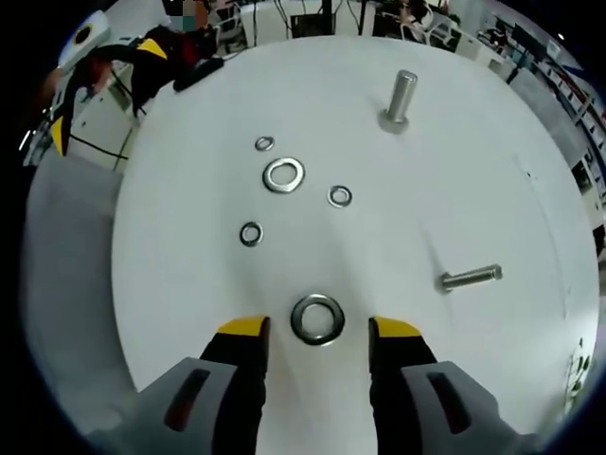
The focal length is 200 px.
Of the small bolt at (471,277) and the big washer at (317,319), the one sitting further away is the big washer.
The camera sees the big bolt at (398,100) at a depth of 0.14 meters.
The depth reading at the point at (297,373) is 0.11 meters.
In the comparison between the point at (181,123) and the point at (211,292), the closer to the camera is the point at (211,292).
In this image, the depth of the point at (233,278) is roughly 0.14 meters.
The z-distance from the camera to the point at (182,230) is 0.15 meters.
